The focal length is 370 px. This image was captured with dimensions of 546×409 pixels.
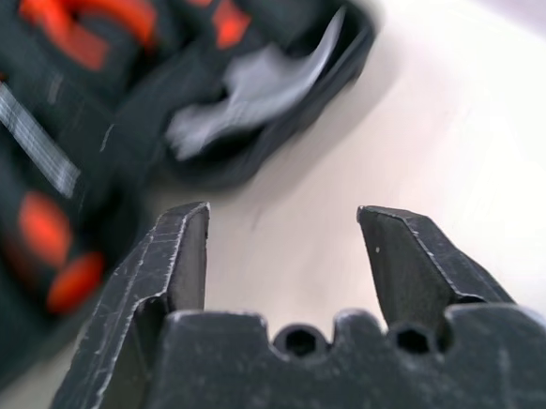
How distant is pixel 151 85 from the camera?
0.187 m

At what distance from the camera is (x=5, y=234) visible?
0.156m

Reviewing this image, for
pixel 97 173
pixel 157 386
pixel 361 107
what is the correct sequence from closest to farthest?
1. pixel 157 386
2. pixel 97 173
3. pixel 361 107

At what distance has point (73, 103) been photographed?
0.593ft

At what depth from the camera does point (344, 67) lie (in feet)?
0.572

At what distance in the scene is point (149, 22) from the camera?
198 millimetres

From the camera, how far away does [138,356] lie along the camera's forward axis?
2.38 inches

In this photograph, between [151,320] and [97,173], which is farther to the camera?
[97,173]

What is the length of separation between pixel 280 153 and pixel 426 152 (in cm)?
7.1

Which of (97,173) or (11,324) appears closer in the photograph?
(11,324)

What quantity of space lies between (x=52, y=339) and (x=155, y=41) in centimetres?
15.1

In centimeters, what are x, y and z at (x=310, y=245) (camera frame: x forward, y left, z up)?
(16.7, -1.7, -1.8)

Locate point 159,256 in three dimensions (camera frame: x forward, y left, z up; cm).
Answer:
(6.8, 2.1, -1.0)

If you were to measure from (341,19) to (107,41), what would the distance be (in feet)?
0.408

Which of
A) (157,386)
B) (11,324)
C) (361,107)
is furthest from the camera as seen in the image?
(361,107)

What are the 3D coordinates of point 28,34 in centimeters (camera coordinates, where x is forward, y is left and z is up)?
(20.1, 13.6, 9.5)

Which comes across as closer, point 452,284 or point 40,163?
point 452,284

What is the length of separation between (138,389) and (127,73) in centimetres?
17.1

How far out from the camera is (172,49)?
0.629ft

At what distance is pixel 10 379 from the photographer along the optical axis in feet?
0.456

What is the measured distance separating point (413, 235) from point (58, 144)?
0.541 ft

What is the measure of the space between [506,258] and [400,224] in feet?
0.360

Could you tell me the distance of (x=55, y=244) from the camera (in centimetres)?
15.2
